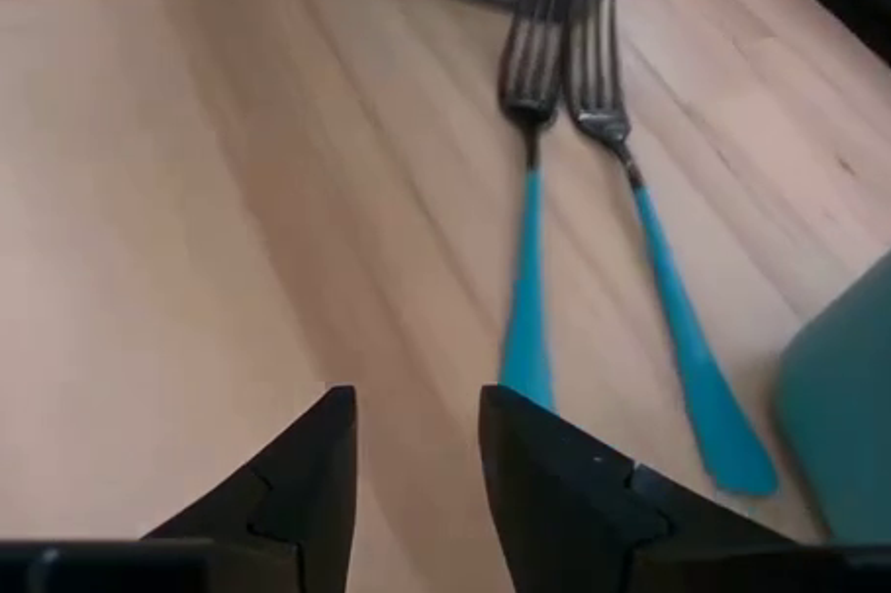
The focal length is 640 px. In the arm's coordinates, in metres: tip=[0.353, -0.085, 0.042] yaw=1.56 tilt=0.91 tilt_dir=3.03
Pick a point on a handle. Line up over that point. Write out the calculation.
Handle: at (525, 347)
Going straight down, the gripper lands at: (385, 485)
Offset right in the image: about 0.039 m
Offset up in the image: about 0.038 m
Image right, in the arm's axes = (cos(yaw), sin(yaw)) = (cos(1.56), sin(1.56)) = (0.011, 1.000)
Image up, in the arm's axes = (-sin(yaw), cos(yaw)) = (-1.000, 0.011)
Move = offset right * image right + offset up * image up = 0.039 * (0.011, 1.000) + 0.038 * (-1.000, 0.011) = (-0.038, 0.039) m
Goal = tip + move = (0.353, -0.085) + (-0.038, 0.039) = (0.315, -0.046) m
Length of the move = sqrt((-0.038)^2 + 0.039^2) = 0.054 m
Lined up to begin with (within 0.02 m)? 0.054 >= 0.02, so no
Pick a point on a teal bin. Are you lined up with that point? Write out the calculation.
Teal bin: at (888, 386)
Going straight down, the gripper lands at: (385, 485)
Offset right in the image: about 0.099 m
Offset up in the image: about 0.012 m
Image right, in the arm's axes = (cos(yaw), sin(yaw)) = (cos(1.56), sin(1.56)) = (0.011, 1.000)
Image up, in the arm's axes = (-sin(yaw), cos(yaw)) = (-1.000, 0.011)
Move = offset right * image right + offset up * image up = 0.099 * (0.011, 1.000) + 0.012 * (-1.000, 0.011) = (-0.011, 0.099) m
Goal = tip + move = (0.353, -0.085) + (-0.011, 0.099) = (0.342, 0.014) m
Length of the move = sqrt((-0.011)^2 + 0.099^2) = 0.100 m
Lined up (within 0.02 m)? 0.100 >= 0.02, so no
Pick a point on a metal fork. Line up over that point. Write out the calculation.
Metal fork: at (735, 455)
Going straight down, the gripper lands at: (385, 485)
Offset right in the image: about 0.093 m
Offset up in the image: about 0.011 m
Image right, in the arm's axes = (cos(yaw), sin(yaw)) = (cos(1.56), sin(1.56)) = (0.011, 1.000)
Image up, in the arm's axes = (-sin(yaw), cos(yaw)) = (-1.000, 0.011)
Move = offset right * image right + offset up * image up = 0.093 * (0.011, 1.000) + 0.011 * (-1.000, 0.011) = (-0.010, 0.093) m
Goal = tip + move = (0.353, -0.085) + (-0.010, 0.093) = (0.343, 0.008) m
Length of the move = sqrt((-0.010)^2 + 0.093^2) = 0.094 m
Lined up to begin with (within 0.02 m)? 0.094 >= 0.02, so no
